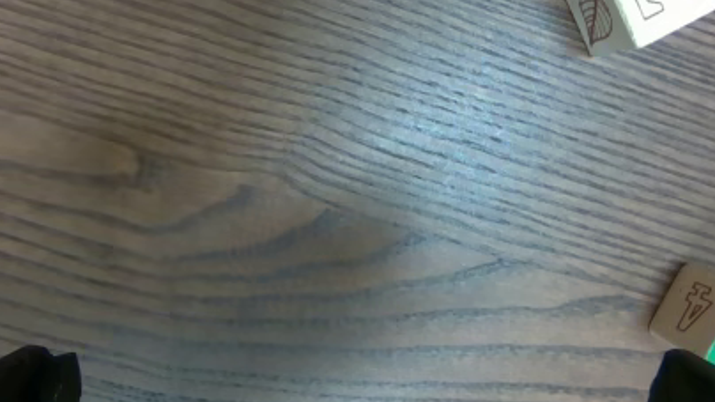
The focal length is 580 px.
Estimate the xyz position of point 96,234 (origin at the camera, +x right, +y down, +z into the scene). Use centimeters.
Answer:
(-9.0, 1.1, 19.5)

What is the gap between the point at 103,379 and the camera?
7.96 inches

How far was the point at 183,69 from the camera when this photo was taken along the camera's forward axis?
0.627 ft

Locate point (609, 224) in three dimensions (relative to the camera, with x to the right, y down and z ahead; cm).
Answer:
(9.2, 0.8, 21.2)

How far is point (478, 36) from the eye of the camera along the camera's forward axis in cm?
19.9

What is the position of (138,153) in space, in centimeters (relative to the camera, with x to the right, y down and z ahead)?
(-7.5, -1.6, 19.3)

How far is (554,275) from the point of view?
0.213 m

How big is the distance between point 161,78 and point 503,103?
4.66 inches

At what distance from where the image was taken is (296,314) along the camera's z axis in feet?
0.675

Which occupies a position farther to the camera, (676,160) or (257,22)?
(676,160)

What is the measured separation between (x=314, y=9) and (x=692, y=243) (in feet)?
0.534

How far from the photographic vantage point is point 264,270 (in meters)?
0.203

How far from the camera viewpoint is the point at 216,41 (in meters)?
0.191

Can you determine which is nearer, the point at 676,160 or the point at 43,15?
the point at 43,15

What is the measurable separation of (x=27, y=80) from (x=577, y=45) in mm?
189

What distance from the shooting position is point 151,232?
0.197 meters

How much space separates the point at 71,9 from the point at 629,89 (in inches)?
7.68

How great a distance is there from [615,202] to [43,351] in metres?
0.190

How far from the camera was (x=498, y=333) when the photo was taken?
0.214 m

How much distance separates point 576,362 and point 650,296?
0.037 metres
